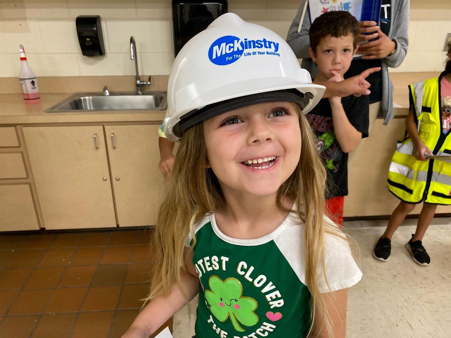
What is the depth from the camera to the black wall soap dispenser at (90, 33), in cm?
219.3
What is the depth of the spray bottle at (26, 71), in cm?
215.0
